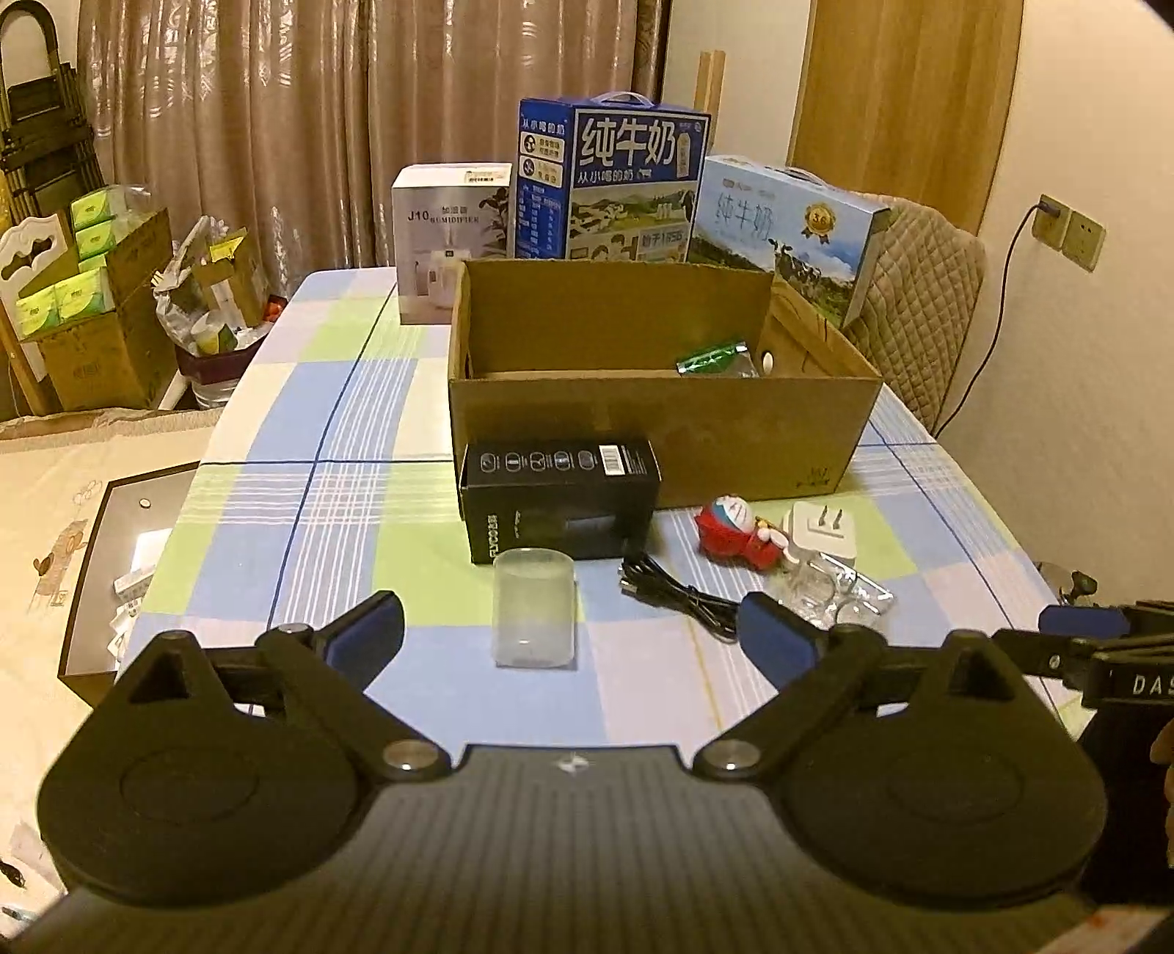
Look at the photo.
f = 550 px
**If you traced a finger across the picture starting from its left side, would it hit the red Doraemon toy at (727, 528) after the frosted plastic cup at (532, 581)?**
yes

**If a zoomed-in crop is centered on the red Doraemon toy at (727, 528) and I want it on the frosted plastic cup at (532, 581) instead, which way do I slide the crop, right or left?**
left

